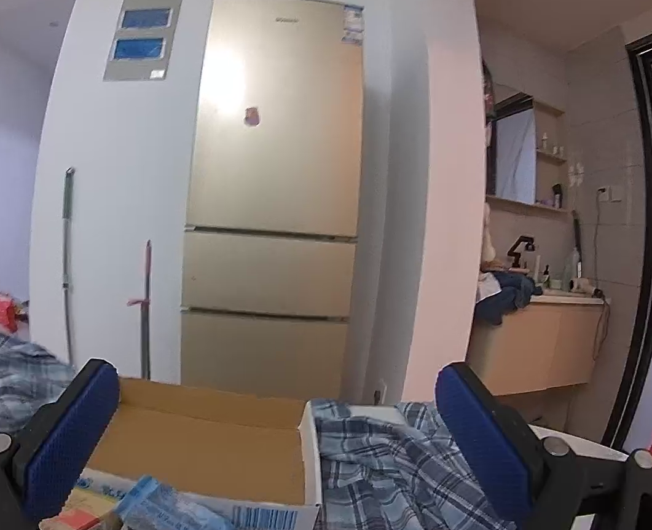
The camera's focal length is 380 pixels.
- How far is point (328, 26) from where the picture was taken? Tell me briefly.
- The depth is 1076 millimetres.
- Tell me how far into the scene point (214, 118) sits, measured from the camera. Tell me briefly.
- Somewhere near 1049 millimetres.
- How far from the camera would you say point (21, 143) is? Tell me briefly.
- Looks like 2447 millimetres.
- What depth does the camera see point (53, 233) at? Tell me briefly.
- It's about 1441 millimetres away.
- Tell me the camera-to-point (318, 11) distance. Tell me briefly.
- Estimated at 1064 millimetres.
